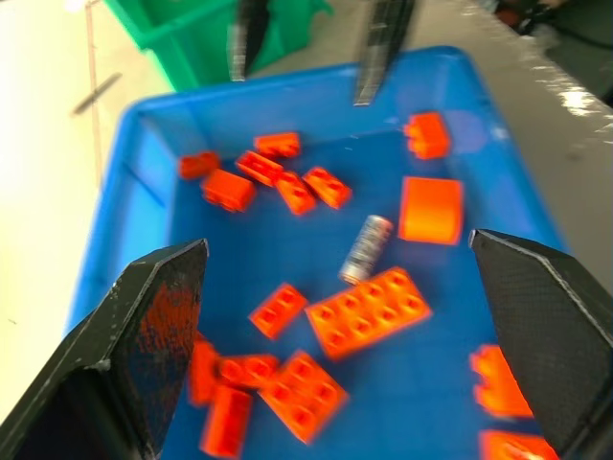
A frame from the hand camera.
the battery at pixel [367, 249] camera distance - 22 cm
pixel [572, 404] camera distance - 6 cm
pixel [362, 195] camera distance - 25 cm
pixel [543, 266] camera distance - 7 cm
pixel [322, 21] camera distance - 37 cm
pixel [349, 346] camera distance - 20 cm
